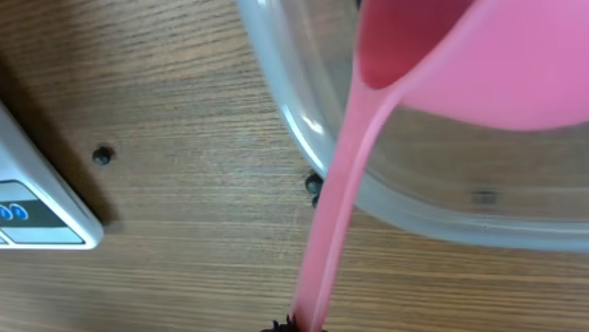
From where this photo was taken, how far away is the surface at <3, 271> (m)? 0.356
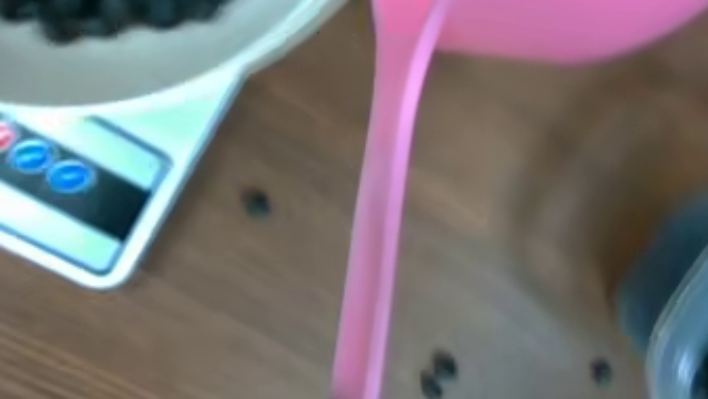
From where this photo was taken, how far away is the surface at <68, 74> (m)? 0.176
